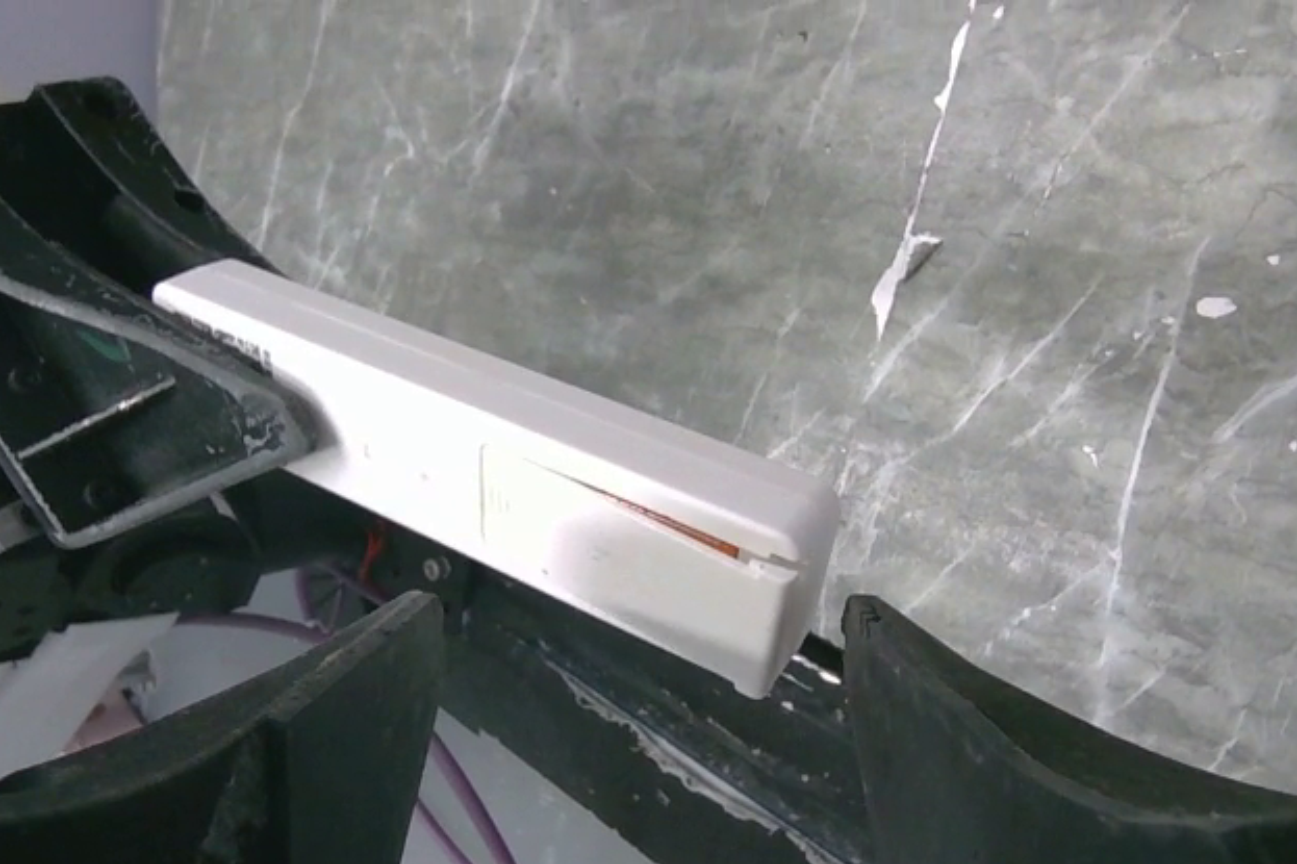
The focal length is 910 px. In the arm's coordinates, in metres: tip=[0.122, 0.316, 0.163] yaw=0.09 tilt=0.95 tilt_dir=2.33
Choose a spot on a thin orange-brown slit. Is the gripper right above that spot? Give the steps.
Thin orange-brown slit: at (669, 523)
Where the gripper would land: (668, 598)
Error right in the picture ≈ 0.003 m
Error up in the picture ≈ 0.014 m
Picture right, in the arm's axes = (cos(yaw), sin(yaw)) = (cos(0.09), sin(0.09)) = (0.996, 0.090)
Picture up, in the arm's axes = (-sin(yaw), cos(yaw)) = (-0.090, 0.996)
Move = error right × picture right + error up × picture up = 0.003 × (0.996, 0.090) + 0.014 × (-0.090, 0.996) = (0.002, 0.014) m
Goal = tip + move = (0.122, 0.316) + (0.002, 0.014) = (0.124, 0.330) m
Length of the move = √(0.002² + 0.014²) = 0.014 m
Lined up (within 0.02 m)? 0.014 < 0.02, so yes
